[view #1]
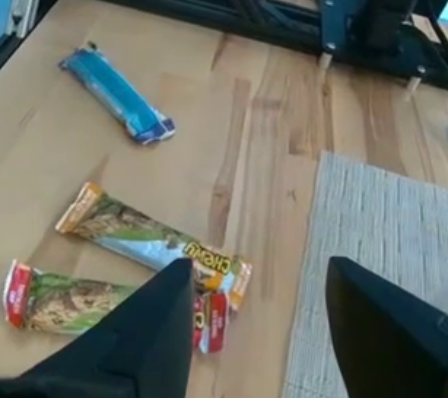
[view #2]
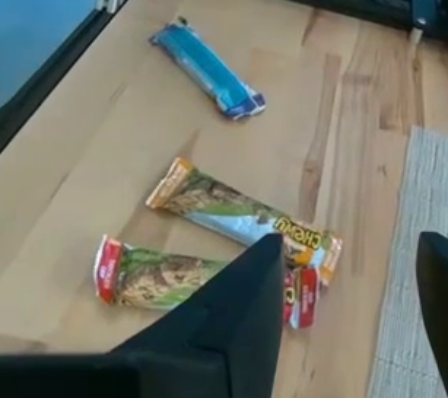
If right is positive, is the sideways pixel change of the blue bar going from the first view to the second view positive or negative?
Positive.

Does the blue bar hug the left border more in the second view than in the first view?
No.

